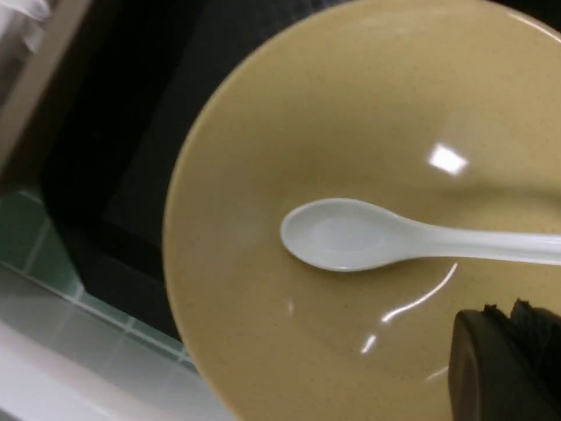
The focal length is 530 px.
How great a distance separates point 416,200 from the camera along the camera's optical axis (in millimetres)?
297

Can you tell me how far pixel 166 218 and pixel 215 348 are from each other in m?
0.065

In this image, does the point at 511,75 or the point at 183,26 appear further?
the point at 183,26

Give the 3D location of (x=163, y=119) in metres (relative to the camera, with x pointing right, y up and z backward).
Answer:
(-0.074, 0.058, -0.338)

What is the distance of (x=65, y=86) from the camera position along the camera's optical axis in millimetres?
306

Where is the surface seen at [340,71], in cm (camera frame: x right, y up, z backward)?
(3.0, 6.9, -26.2)

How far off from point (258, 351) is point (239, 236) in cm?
5.9

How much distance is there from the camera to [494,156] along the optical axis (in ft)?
0.879

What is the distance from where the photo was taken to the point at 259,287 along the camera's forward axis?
0.277 meters

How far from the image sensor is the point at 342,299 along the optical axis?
29.6cm

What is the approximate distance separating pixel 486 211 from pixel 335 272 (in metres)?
0.088

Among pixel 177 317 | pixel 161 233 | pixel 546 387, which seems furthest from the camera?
pixel 161 233

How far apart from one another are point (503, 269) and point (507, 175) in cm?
4.9

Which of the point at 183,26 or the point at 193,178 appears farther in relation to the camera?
the point at 183,26

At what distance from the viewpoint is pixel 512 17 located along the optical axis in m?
0.229

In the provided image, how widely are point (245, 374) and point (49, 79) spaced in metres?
0.171

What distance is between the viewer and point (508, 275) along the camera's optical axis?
10.63 inches

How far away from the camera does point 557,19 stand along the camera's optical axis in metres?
0.305

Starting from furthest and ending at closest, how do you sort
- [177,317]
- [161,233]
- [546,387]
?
[161,233] > [177,317] > [546,387]

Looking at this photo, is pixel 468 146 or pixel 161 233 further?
pixel 161 233

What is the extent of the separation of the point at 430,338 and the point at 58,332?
190 mm

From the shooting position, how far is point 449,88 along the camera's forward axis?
0.262 meters

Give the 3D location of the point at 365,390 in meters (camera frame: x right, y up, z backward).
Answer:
(0.043, -0.091, -0.264)
